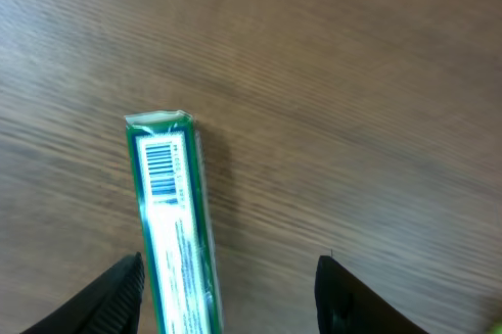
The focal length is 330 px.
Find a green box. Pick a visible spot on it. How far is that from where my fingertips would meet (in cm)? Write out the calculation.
Where the fingertips would meet: pixel (228, 270), depth ≈ 9.5 cm
Green box: pixel (163, 134), depth ≈ 11.9 cm
Forward = object depth − fingertip depth = 11.9 − 9.5 = 2.4 cm
Right of the fingertips ≈ -2.3 cm
Down from the fingertips ≈ -4.0 cm
Total distance = √(forward² + right² + down²) = √(2.4² + (-2.3)² + (-4.0)²) = 5.2 cm
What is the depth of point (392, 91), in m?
0.166
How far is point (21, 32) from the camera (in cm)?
14.7
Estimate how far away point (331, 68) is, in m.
0.162
